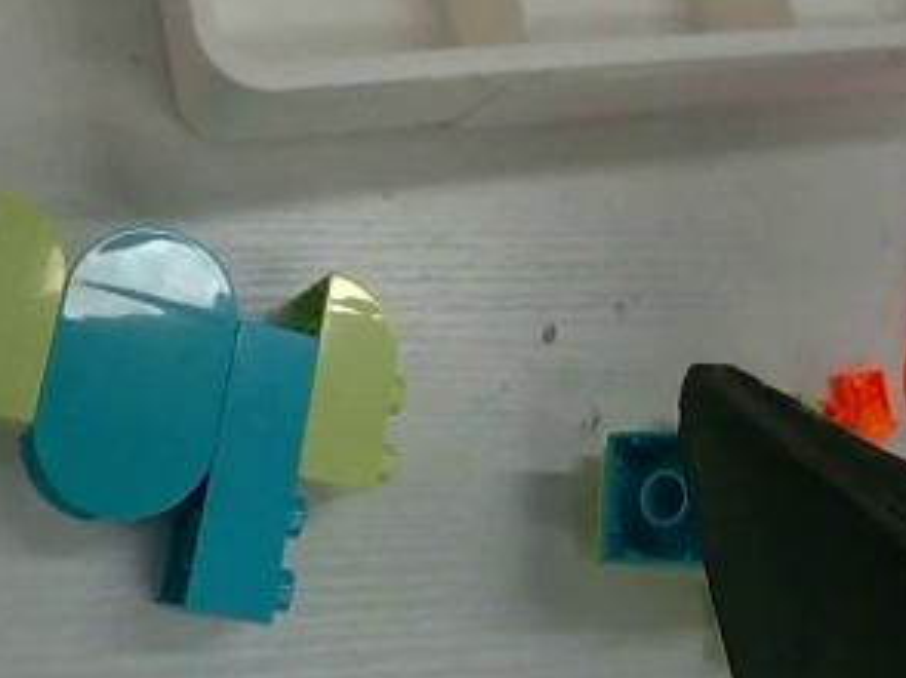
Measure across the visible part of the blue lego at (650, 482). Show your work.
True size ≈ 3.1 cm
Endpoints: (650, 432), (650, 565)
Apparent size = 565 − 432 = 133 px
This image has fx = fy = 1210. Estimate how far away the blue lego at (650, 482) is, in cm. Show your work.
Distance = focal length × true size ÷ apparent size = 1210 × 3.1 ÷ 133 = 28.2 cm
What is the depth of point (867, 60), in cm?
32.9
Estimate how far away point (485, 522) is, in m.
0.309
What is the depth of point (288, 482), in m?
0.261
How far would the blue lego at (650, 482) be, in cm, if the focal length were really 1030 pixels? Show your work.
Distance = focal length × true size ÷ apparent size = 1030 × 3.1 ÷ 133 = 24.0 cm
